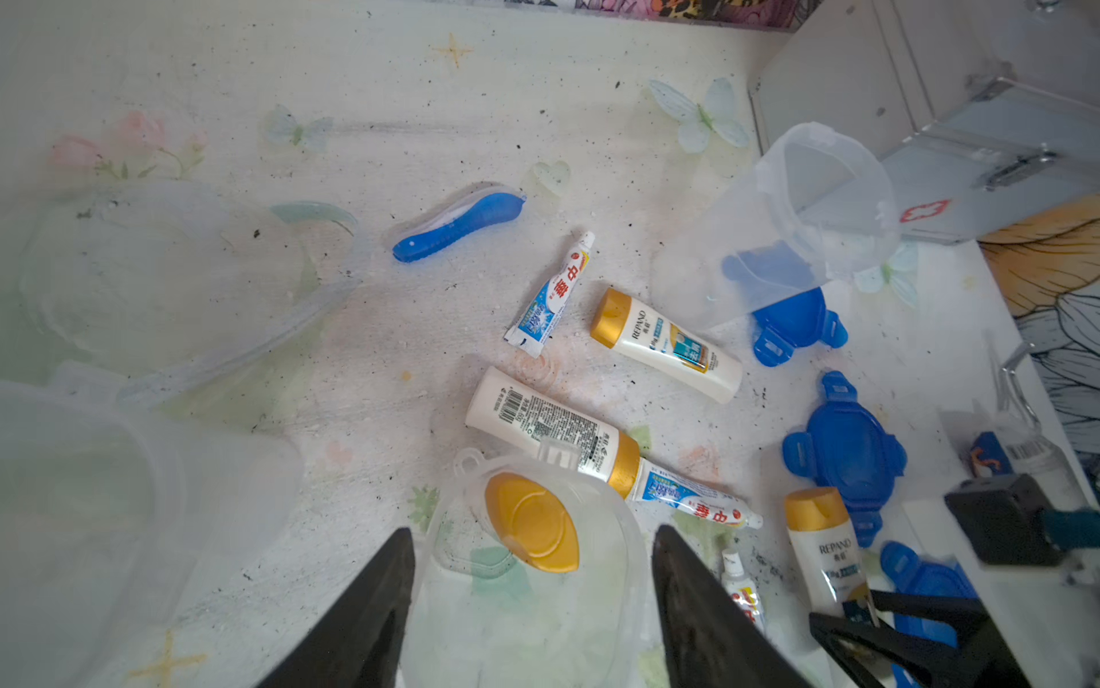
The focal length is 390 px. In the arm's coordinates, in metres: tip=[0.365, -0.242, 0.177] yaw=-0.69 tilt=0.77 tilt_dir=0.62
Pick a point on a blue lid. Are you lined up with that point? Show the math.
Blue lid: pixel (798, 327)
Where the gripper would land if it went straight down: (477, 487)
Offset right in the image ≈ 0.274 m
Offset up in the image ≈ 0.117 m
Image right, in the arm's axes = (cos(yaw), sin(yaw)) = (cos(-0.69), sin(-0.69)) = (0.771, -0.637)
Image up, in the arm's axes = (-sin(yaw), cos(yaw)) = (0.637, 0.771)
Move = offset right * image right + offset up * image up = 0.274 * (0.771, -0.637) + 0.117 * (0.637, 0.771) = (0.286, -0.084) m
New position = tip + move = (0.365, -0.242) + (0.286, -0.084) = (0.651, -0.326) m
Length of the move = sqrt(0.286^2 + (-0.084)^2) = 0.298 m
Lined up (within 0.02 m)? 0.298 >= 0.02, so no
